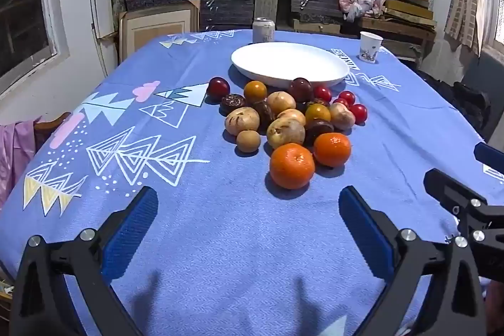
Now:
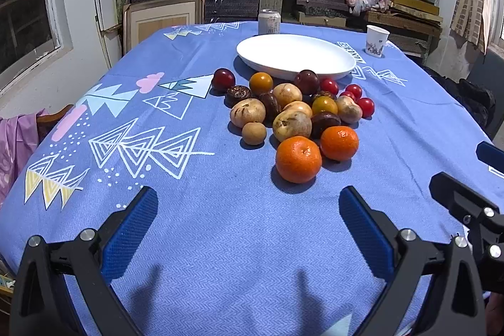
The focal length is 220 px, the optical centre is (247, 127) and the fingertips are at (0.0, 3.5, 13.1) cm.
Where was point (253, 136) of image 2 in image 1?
[247, 144]
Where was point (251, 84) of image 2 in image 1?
[245, 93]
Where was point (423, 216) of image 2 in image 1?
[417, 218]
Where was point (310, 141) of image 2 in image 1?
[303, 148]
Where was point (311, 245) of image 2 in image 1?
[305, 249]
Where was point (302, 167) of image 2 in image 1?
[295, 174]
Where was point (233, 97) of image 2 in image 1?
[228, 106]
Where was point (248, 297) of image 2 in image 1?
[244, 299]
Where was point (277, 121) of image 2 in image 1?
[270, 129]
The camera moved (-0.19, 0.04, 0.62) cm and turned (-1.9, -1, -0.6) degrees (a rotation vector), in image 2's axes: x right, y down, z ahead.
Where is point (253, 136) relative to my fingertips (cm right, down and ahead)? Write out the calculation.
Same point in image 1: (247, 144)
Lens distortion: small
Without the rotation = (247, 144) rotated by (1.9, 1, 0.6) degrees = (251, 137)
Disparity in x = 251 - 253 = -2 px, too small to triangulate
Estimated depth ≈ 25.6 cm
Right of the camera = (x - centre x) * depth / focal length = (253 - 247) * 25.6 / 220 = 0.7 cm
Down from the camera = (y - centre y) * depth / focal length = (136 - 127) * 25.6 / 220 = 1.0 cm
Offset = (right, down, depth) - fingertips = (0.7, 1.0, 25.6) - (0.0, 3.5, 13.1) = (0.7, -2.5, 12.5) cm
Would the fingertips close on that exact spot? no
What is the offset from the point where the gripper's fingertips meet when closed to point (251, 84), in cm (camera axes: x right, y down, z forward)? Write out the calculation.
Same point in image 1: (245, 93)
Lens distortion: small
Without the rotation = (245, 93) rotated by (1.9, 1, 0.6) degrees = (249, 85)
Disparity in x = 249 - 251 = -2 px, too small to triangulate
Estimated depth ≈ 34.5 cm
Right of the camera = (x - centre x) * depth / focal length = (251 - 247) * 34.5 / 220 = 0.6 cm
Down from the camera = (y - centre y) * depth / focal length = (84 - 127) * 34.5 / 220 = -6.7 cm
Offset = (right, down, depth) - fingertips = (0.6, -6.7, 34.5) - (0.0, 3.5, 13.1) = (0.6, -10.2, 21.4) cm
Would the fingertips close on that exact spot? no
